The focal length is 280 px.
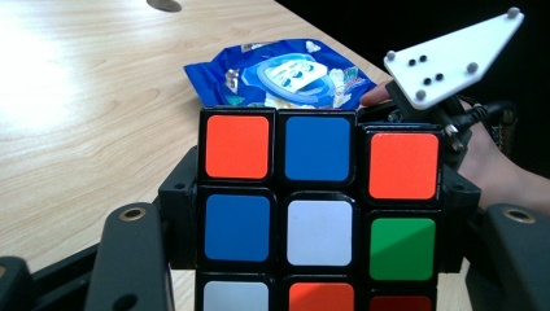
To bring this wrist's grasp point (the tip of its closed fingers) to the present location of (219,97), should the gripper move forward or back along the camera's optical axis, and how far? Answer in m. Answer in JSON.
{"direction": "forward", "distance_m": 0.147}

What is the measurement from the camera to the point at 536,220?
65 mm

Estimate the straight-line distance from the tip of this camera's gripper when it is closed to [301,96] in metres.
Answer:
0.19

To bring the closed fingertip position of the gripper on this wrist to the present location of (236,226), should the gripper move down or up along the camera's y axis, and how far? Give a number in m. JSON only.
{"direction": "down", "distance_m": 0.017}

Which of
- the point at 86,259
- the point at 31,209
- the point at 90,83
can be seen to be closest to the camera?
the point at 86,259

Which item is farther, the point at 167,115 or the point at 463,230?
the point at 167,115

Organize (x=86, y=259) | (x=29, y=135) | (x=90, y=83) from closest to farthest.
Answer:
1. (x=86, y=259)
2. (x=29, y=135)
3. (x=90, y=83)

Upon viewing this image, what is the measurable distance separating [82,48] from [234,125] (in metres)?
0.30

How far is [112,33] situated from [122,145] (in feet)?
0.59

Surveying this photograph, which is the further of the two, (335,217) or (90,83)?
(90,83)

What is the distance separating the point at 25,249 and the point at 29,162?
6.5 centimetres

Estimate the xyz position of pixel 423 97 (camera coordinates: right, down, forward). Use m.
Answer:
(0.090, -0.035, 0.169)

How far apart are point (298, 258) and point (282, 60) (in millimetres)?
285

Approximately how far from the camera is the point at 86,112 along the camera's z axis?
9.31 inches

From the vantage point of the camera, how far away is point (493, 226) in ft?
0.21

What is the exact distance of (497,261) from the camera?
5.8 centimetres

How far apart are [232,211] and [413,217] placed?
4.6cm

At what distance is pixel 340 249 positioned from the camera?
0.07m

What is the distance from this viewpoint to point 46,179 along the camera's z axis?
0.619 ft

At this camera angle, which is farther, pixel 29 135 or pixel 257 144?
pixel 29 135

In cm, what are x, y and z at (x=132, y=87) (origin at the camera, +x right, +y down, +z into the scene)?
(-13.9, -6.7, 27.4)

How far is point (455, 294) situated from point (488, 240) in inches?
8.55

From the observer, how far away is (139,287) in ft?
0.17

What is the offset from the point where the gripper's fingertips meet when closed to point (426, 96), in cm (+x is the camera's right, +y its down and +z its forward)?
(8.2, -3.8, 5.8)

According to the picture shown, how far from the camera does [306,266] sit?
0.07 m

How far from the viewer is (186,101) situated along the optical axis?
28.5 cm

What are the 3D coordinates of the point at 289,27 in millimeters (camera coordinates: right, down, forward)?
(28, -229, 504)
